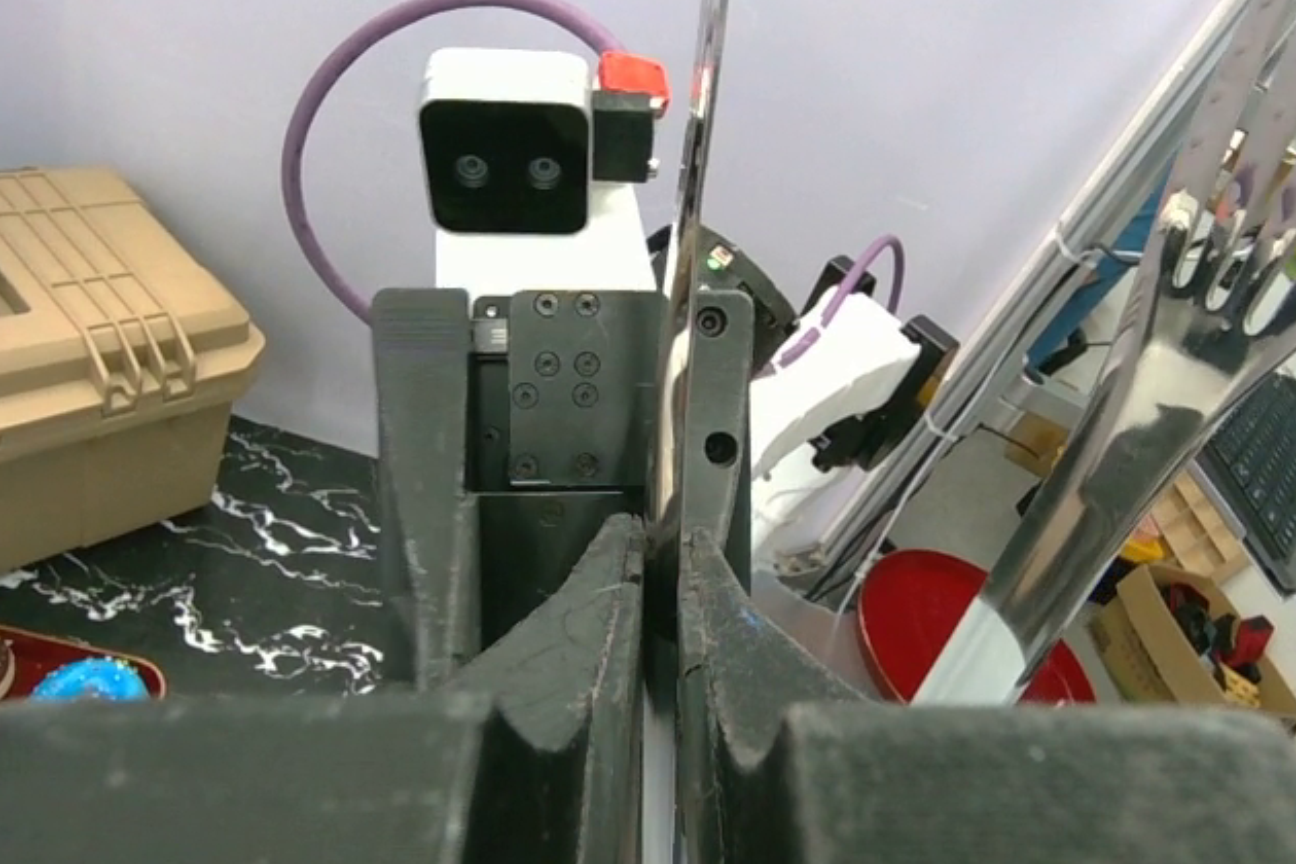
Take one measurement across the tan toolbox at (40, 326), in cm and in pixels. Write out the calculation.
Real size: about 28.6 cm
Edges: (40, 171), (40, 558)
Size in pixels = 558 - 171 = 387 px
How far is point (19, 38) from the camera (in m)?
0.664
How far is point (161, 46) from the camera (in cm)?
66.6
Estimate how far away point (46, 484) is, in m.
0.601
